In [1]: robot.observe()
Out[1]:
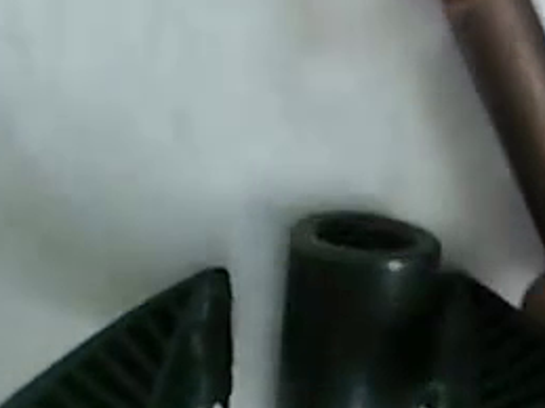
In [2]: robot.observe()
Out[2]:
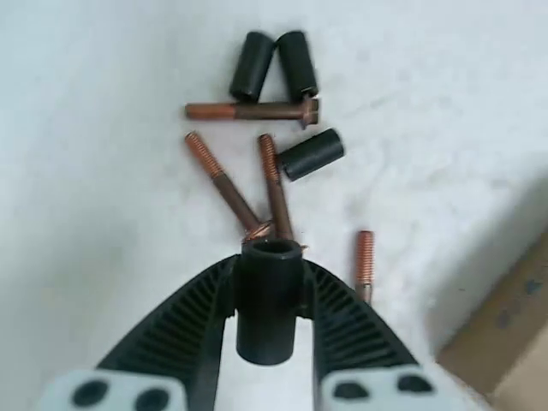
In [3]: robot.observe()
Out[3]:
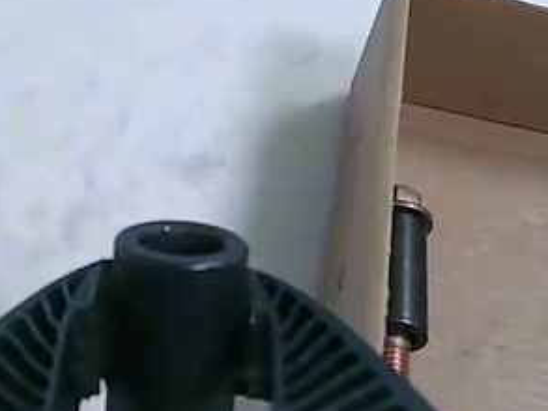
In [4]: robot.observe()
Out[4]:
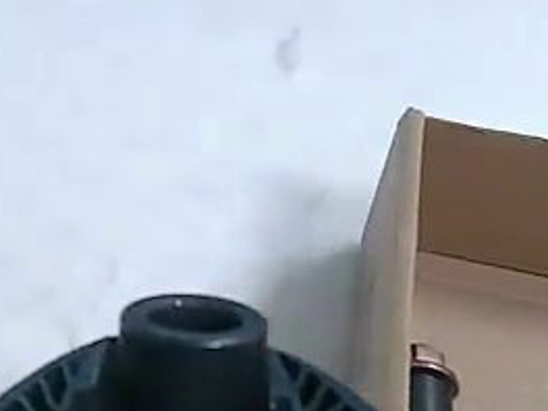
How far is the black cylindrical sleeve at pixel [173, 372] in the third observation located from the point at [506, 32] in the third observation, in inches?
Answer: That's roughly 7.5 inches.
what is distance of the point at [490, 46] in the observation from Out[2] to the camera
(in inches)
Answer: The point at [490, 46] in the observation from Out[2] sits about 8.9 inches away.
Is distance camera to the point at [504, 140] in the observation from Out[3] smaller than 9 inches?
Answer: no
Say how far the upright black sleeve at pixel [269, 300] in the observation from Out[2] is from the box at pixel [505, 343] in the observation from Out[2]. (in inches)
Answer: The distance is about 5.5 inches.
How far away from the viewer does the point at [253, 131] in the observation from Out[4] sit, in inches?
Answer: It's 11.6 inches away.
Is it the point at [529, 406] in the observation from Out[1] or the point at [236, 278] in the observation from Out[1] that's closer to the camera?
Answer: The point at [529, 406] in the observation from Out[1] is nearer.
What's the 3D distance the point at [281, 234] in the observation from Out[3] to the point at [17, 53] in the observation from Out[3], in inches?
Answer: Close to 4.4 inches.
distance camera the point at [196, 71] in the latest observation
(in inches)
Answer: 12.3 inches, roughly.
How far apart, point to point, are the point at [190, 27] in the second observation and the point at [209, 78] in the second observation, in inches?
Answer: Around 1.2 inches.
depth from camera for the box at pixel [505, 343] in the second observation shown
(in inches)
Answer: Around 7.5 inches.
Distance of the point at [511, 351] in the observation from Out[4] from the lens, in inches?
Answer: It's roughly 9.9 inches from the lens.
